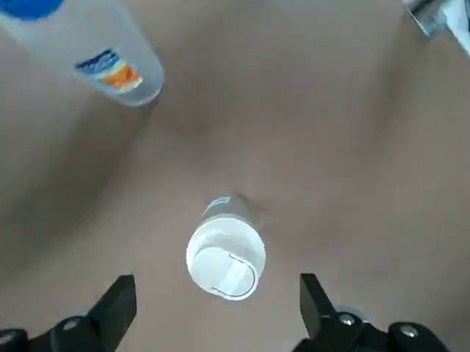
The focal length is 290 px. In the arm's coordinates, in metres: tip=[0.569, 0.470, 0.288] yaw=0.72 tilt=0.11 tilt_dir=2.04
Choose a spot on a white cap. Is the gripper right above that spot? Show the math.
White cap: pixel (225, 254)
Spot straight below the gripper: (221, 264)
Offset right in the image ≈ 0.003 m
Offset up in the image ≈ 0.005 m
Image right, in the arm's axes = (cos(yaw), sin(yaw)) = (cos(0.72), sin(0.72)) = (0.752, 0.659)
Image up, in the arm's axes = (-sin(yaw), cos(yaw)) = (-0.659, 0.752)
Move = offset right × image right + offset up × image up = 0.003 × (0.752, 0.659) + 0.005 × (-0.659, 0.752) = (-0.001, 0.006) m
New position = tip + move = (0.569, 0.470) + (-0.001, 0.006) = (0.568, 0.476) m
Length of the move = √((-0.001)² + 0.006²) = 0.006 m
Lined up (within 0.02 m)? 0.006 < 0.02, so yes
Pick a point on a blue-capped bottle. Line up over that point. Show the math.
Blue-capped bottle: pixel (92, 40)
Spot straight below the gripper: (221, 264)
Offset right in the image ≈ -0.109 m
Offset up in the image ≈ 0.169 m
Image right, in the arm's axes = (cos(yaw), sin(yaw)) = (cos(0.72), sin(0.72)) = (0.752, 0.659)
Image up, in the arm's axes = (-sin(yaw), cos(yaw)) = (-0.659, 0.752)
Move = offset right × image right + offset up × image up = -0.109 × (0.752, 0.659) + 0.169 × (-0.659, 0.752) = (-0.193, 0.055) m
New position = tip + move = (0.569, 0.470) + (-0.193, 0.055) = (0.376, 0.525) m
Length of the move = √((-0.193)² + 0.055²) = 0.201 m
Lined up before the move (within 0.02 m)? 0.201 ≥ 0.02, so no
